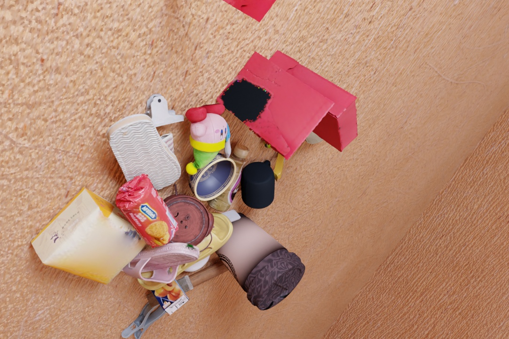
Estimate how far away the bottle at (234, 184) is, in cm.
101.9
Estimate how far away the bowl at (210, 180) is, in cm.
95.1
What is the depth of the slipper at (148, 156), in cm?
79.4
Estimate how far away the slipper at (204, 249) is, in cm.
103.6
